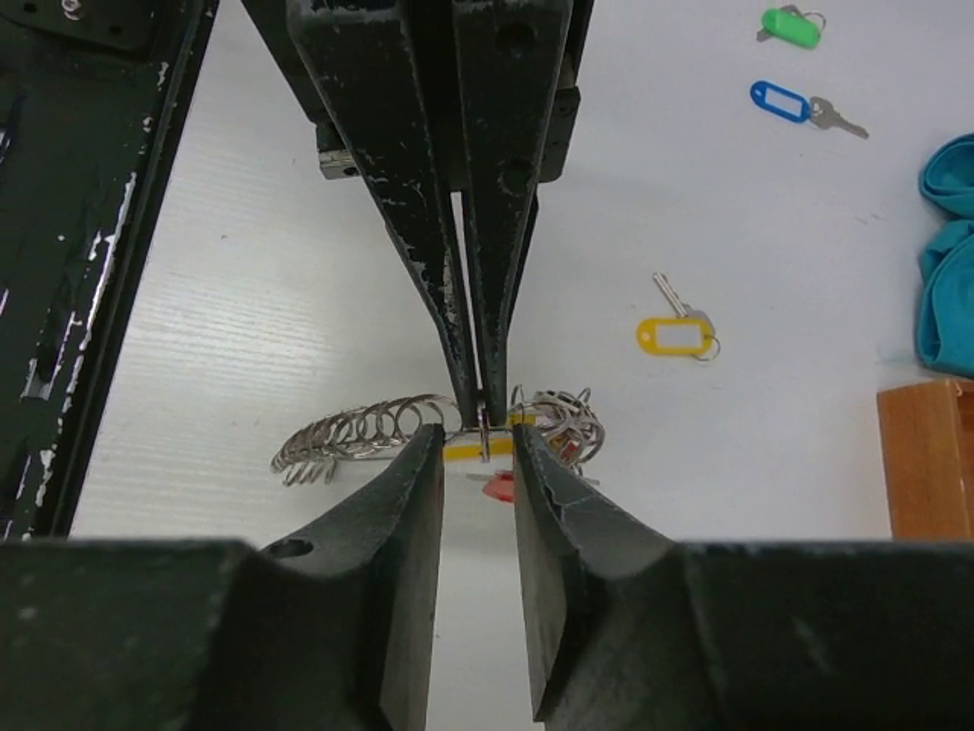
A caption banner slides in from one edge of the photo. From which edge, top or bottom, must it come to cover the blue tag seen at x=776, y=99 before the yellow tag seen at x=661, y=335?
top
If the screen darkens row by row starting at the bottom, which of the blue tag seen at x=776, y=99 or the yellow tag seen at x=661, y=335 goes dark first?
the yellow tag
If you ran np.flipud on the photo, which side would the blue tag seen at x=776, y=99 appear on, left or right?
right
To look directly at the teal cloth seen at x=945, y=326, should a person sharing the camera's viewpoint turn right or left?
right
